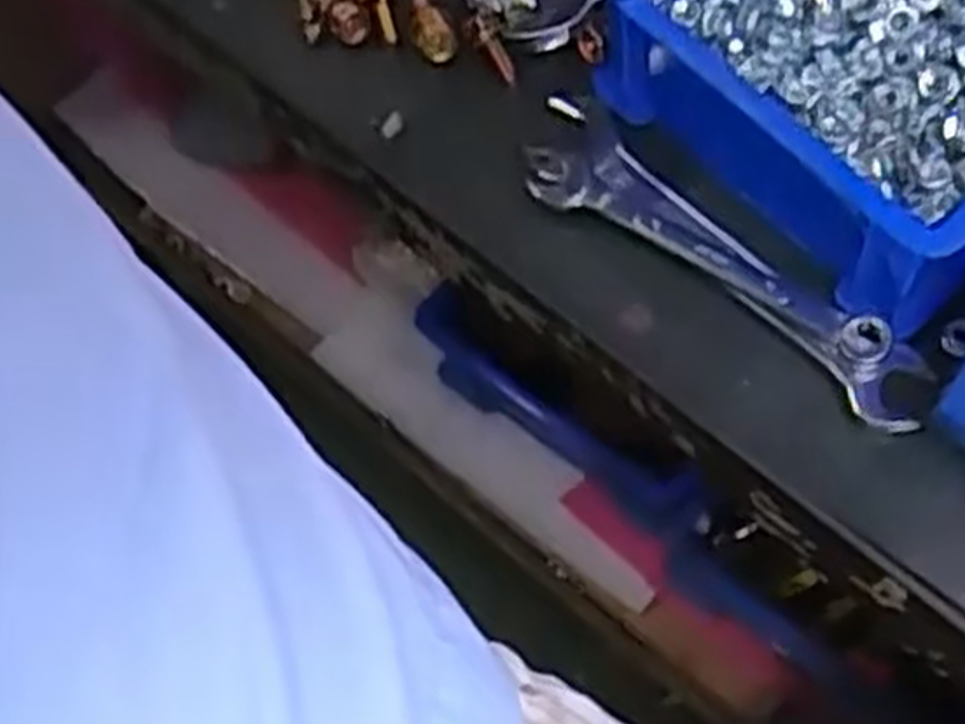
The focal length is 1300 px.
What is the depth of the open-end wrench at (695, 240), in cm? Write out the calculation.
Opposite edges: (545, 139), (933, 402)
Physical size parallel to the image plane ≈ 15.0 cm
Size in pixels = √((933 − 545)² + (402 − 139)²) = 469 px
Distance = focal length × physical size ÷ size in pixels = 1300 × 15.0 ÷ 469 = 41.6 cm
